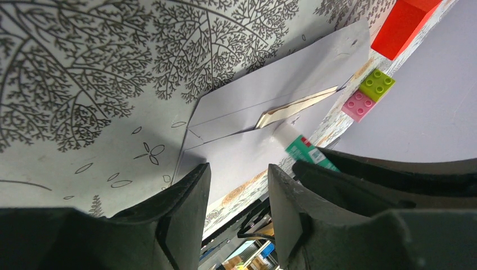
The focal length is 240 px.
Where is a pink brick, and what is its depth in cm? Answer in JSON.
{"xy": [358, 105], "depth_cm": 34.7}
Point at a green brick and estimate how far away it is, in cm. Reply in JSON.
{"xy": [374, 86], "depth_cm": 33.1}
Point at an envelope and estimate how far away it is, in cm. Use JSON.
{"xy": [239, 148], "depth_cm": 17.1}
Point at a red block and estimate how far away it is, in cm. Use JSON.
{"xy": [411, 12], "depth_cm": 19.1}
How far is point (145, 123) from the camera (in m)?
0.088
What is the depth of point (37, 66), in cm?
5.2
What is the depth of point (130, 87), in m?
0.072
